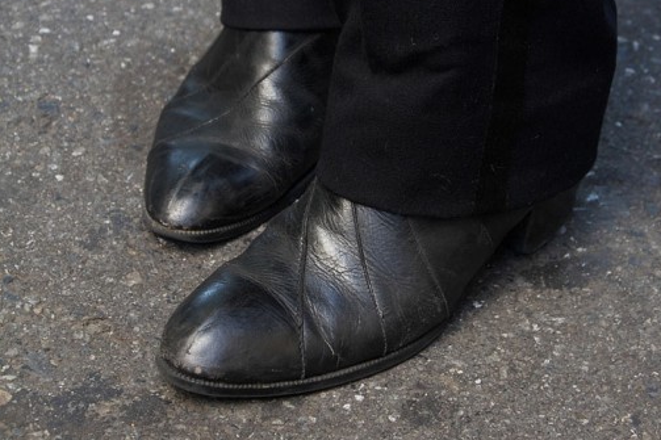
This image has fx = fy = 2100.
Prompt: How far should the jaws open to grab the black leather shoe located at (331, 296)?
Response: Approximately 10.2 centimetres.

Prompt: Let me know the depth of the shoe heel located at (543, 222).
Response: Approximately 122.7 centimetres.

Prompt: What's the 3D distance the black leather shoe located at (331, 296) to the shoe heel located at (543, 222)?
Response: Approximately 14.8 centimetres.

Prompt: How far away does the shoe sole located at (296, 384) sit from the point where this was shot?
Response: Approximately 113.9 centimetres.

Prompt: Estimate depth: the black leather shoe located at (331, 296).
Response: Approximately 115.1 centimetres.

